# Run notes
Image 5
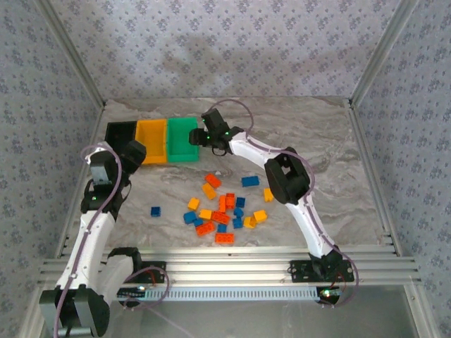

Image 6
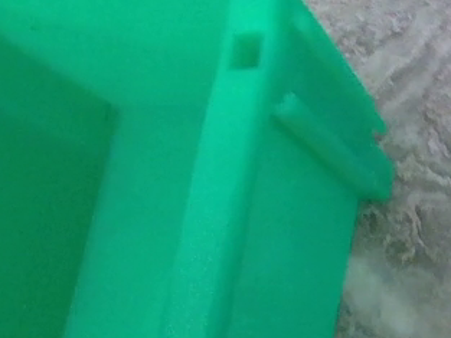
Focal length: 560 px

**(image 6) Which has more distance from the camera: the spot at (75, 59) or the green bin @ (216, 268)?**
spot at (75, 59)

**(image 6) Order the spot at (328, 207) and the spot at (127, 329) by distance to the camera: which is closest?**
spot at (328, 207)

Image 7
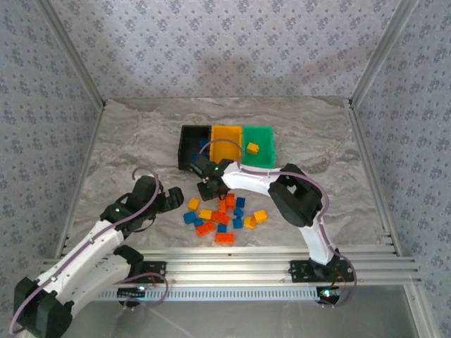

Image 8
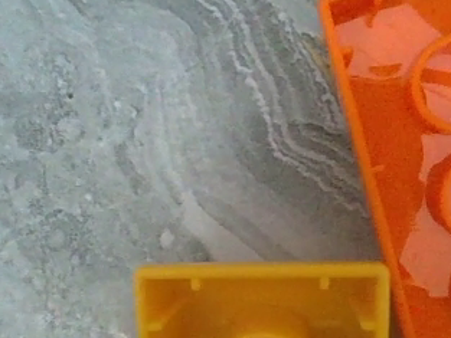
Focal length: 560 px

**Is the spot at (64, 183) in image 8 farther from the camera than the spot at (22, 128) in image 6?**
No

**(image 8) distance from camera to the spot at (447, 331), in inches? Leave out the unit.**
3.3

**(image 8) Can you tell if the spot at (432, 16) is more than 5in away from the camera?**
No

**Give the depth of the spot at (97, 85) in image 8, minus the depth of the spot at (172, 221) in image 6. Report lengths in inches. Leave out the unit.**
-3.7

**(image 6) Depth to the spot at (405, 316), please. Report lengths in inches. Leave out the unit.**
5.6

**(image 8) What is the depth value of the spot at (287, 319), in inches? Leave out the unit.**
2.9

